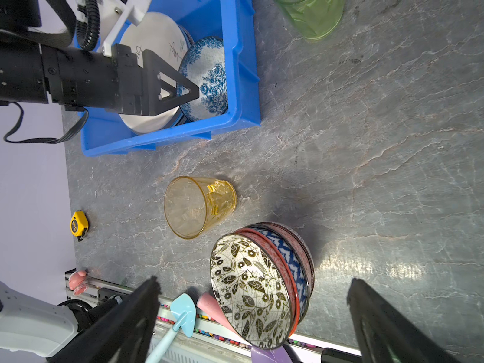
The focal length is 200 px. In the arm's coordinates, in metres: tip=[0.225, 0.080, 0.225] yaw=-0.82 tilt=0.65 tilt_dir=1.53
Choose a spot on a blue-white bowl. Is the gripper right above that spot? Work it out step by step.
Blue-white bowl: pixel (202, 67)
Going straight down, the gripper lands at: (323, 209)
Error right in the picture ≈ -0.181 m
Error up in the picture ≈ 0.209 m
Picture right, in the arm's axes = (cos(yaw), sin(yaw)) = (cos(-0.82), sin(-0.82)) = (0.682, -0.731)
Picture up, in the arm's axes = (-sin(yaw), cos(yaw)) = (0.731, 0.682)
Move = error right × picture right + error up × picture up = -0.181 × (0.682, -0.731) + 0.209 × (0.731, 0.682) = (0.029, 0.275) m
Goal = tip + move = (0.225, 0.080) + (0.029, 0.275) = (0.254, 0.355) m
Distance to move = √(0.029² + 0.275²) = 0.277 m
Lined up (within 0.02 m)? 0.277 ≥ 0.02, so no
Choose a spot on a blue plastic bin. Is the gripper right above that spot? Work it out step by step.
Blue plastic bin: pixel (223, 19)
Going straight down, the gripper lands at: (323, 209)
Error right in the picture ≈ -0.096 m
Error up in the picture ≈ 0.215 m
Picture right, in the arm's axes = (cos(yaw), sin(yaw)) = (cos(-0.82), sin(-0.82)) = (0.682, -0.731)
Picture up, in the arm's axes = (-sin(yaw), cos(yaw)) = (0.731, 0.682)
Move = error right × picture right + error up × picture up = -0.096 × (0.682, -0.731) + 0.215 × (0.731, 0.682) = (0.092, 0.217) m
Goal = tip + move = (0.225, 0.080) + (0.092, 0.217) = (0.317, 0.297) m
Distance to move = √(0.092² + 0.217²) = 0.236 m
Lined up (within 0.02 m)? 0.236 ≥ 0.02, so no
